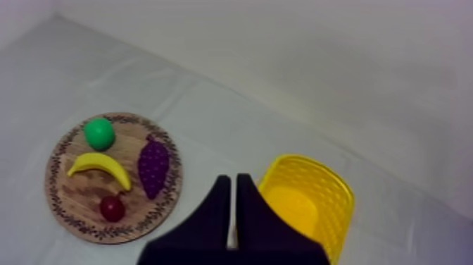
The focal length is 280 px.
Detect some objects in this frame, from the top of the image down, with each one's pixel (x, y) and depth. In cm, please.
green toy fruit: [99, 133], 51.1 cm
yellow toy banana: [86, 161], 49.0 cm
purple toy grapes: [153, 161], 49.9 cm
yellow plastic basket: [314, 200], 56.7 cm
round wooden board: [74, 201], 45.6 cm
red toy fruit: [112, 208], 43.8 cm

